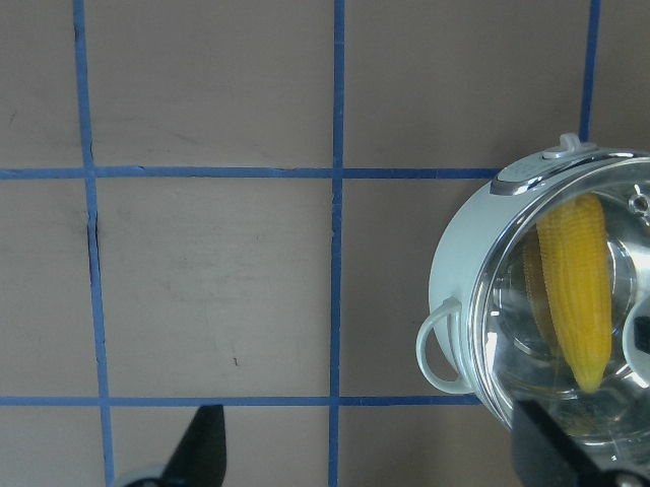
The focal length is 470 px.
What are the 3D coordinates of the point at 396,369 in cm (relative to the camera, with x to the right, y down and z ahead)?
(7.0, 13.4, 49.3)

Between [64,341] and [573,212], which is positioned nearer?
[573,212]

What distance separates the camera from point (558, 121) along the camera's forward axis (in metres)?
0.46

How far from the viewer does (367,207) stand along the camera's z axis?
466 millimetres

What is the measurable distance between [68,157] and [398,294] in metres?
0.35

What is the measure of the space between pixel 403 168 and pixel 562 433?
0.36m

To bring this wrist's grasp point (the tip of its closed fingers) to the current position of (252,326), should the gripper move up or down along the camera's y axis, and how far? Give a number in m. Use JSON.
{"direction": "down", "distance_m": 0.027}

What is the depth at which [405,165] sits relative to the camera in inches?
18.12

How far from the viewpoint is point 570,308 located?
393mm

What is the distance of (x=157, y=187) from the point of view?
458 millimetres

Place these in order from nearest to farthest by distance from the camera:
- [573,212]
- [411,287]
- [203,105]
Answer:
[573,212] < [203,105] < [411,287]

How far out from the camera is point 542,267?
1.344 ft

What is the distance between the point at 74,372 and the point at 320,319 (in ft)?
0.86

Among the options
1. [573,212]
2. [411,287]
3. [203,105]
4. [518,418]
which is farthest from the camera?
[411,287]

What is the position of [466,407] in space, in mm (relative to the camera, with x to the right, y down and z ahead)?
(146, 176, 501)

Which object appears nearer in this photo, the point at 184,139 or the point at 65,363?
the point at 184,139

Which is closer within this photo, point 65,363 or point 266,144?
point 266,144

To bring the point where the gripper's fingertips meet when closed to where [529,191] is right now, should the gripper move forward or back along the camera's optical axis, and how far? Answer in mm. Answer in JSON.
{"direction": "forward", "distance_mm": 188}

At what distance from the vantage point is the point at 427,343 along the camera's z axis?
1.605ft

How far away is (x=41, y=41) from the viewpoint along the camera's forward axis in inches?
17.15

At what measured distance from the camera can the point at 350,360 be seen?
0.49 m

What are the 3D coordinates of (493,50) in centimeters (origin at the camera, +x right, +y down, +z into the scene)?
(15.5, -18.3, 44.5)

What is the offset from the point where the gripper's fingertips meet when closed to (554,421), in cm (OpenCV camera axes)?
(5.0, -0.9, -3.1)

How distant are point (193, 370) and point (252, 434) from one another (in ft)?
0.31

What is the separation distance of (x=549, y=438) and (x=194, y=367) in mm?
424

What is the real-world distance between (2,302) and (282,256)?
28.8 cm

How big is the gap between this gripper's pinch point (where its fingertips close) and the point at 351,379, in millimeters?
344
